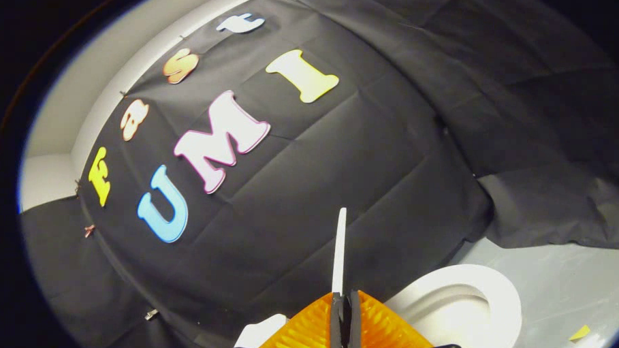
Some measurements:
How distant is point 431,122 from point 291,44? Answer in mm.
Approximately 696 millimetres

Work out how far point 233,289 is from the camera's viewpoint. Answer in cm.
Approximately 75 centimetres

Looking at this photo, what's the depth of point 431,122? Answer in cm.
Approximately 76 centimetres

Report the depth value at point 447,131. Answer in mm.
Approximately 770 millimetres

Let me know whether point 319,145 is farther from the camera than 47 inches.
Nope

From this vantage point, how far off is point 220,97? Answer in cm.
Approximately 80 centimetres

